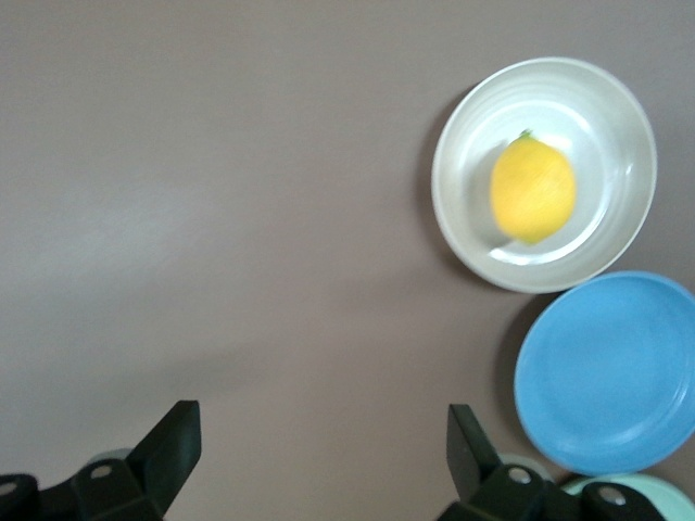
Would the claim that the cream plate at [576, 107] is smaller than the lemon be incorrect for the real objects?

Yes.

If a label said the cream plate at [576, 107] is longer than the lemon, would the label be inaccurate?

No.

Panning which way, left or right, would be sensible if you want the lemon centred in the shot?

Right.

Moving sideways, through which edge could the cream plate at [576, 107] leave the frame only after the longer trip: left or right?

Left.

